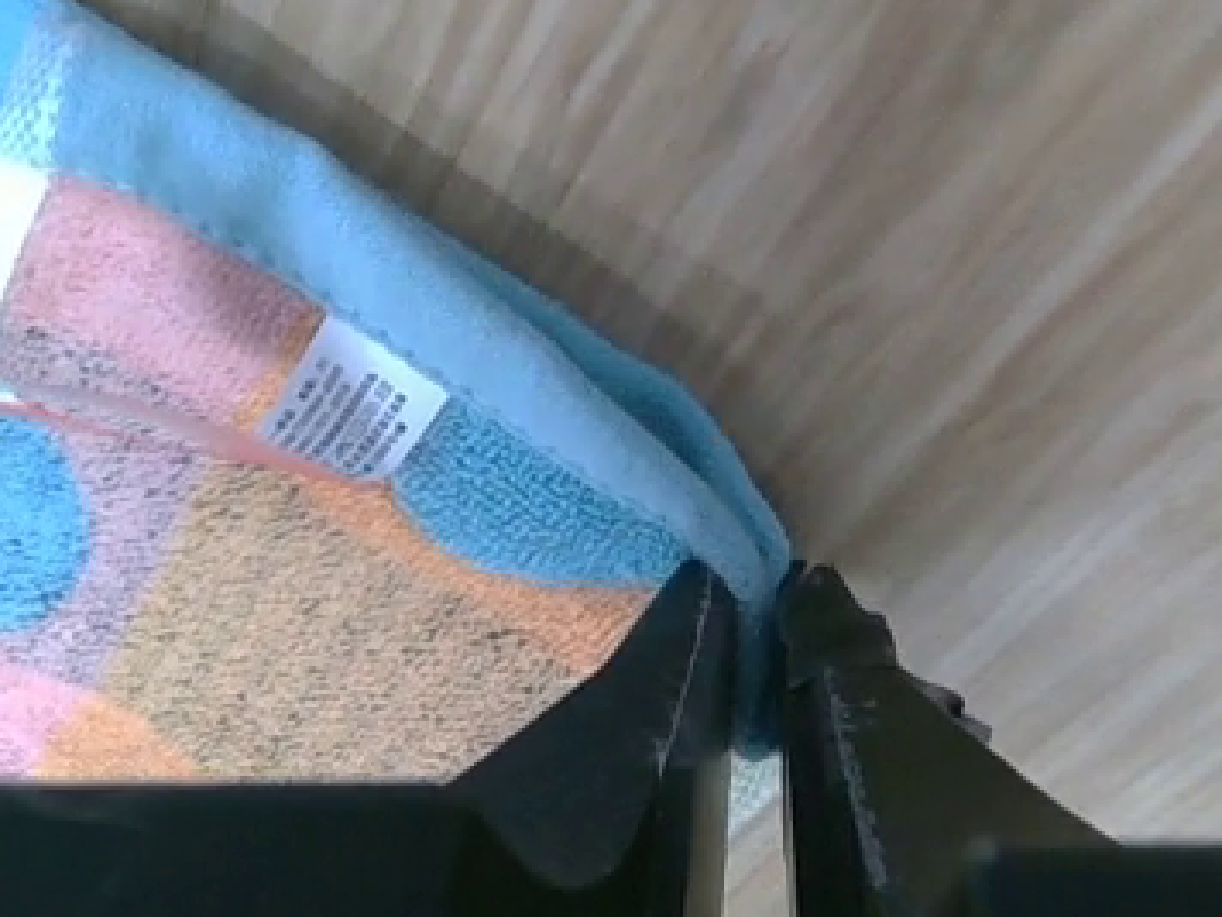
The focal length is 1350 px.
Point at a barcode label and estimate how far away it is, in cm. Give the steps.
Location: (351, 417)
Edge pixels: (297, 379), (410, 445)
Apparent span = sqrt((410 - 297)^2 + (445 - 379)^2) = 131 px
Real span: about 1.4 cm
Distance = focal length * real span / apparent span = 1350 * 1.4 / 131 = 14.4 cm
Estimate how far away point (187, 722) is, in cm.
18.6
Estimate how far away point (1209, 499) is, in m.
0.136
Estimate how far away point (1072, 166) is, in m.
0.122
